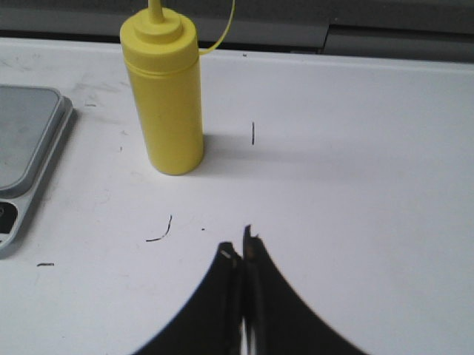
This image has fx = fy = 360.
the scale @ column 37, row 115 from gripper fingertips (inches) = 14.5
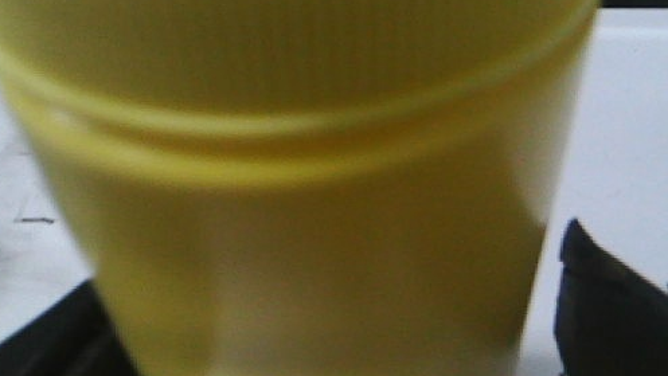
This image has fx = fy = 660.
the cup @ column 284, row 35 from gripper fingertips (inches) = 2.2
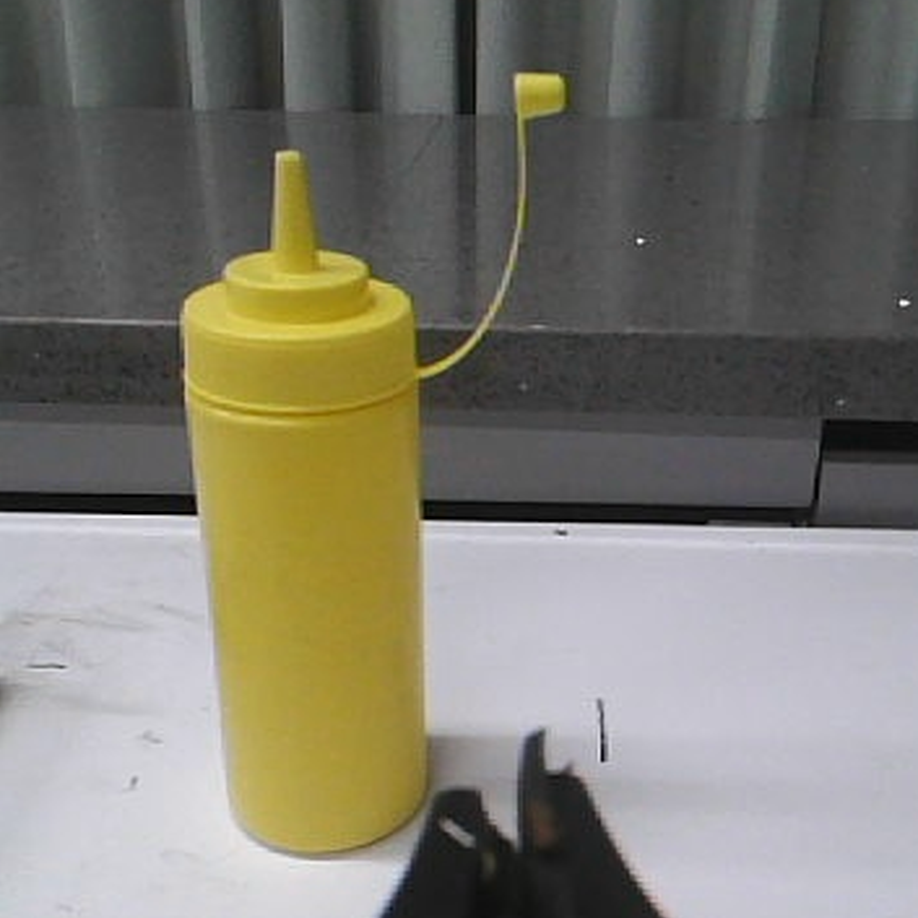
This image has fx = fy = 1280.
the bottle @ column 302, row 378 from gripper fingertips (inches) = 8.7
